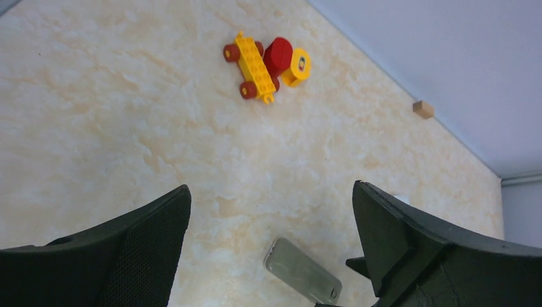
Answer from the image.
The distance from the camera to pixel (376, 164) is 55.7 centimeters.
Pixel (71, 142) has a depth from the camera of 30.1 centimeters.
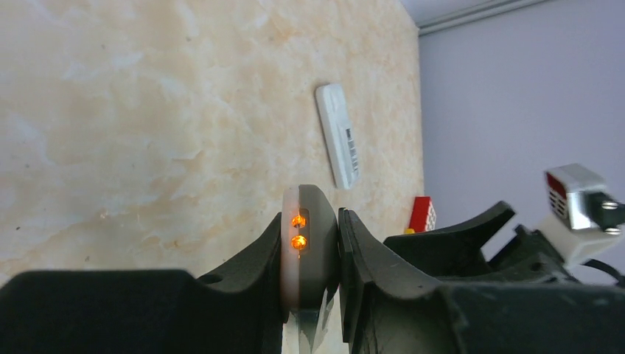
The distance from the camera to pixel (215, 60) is 25.8 centimeters.
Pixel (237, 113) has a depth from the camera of 27.7 centimeters.
